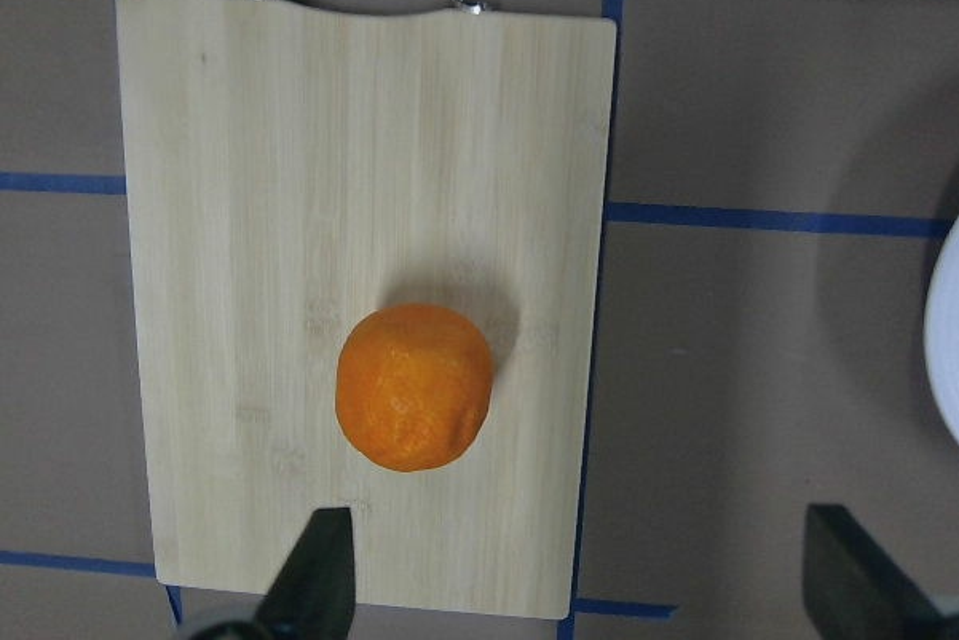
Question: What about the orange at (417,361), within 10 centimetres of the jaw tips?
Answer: no

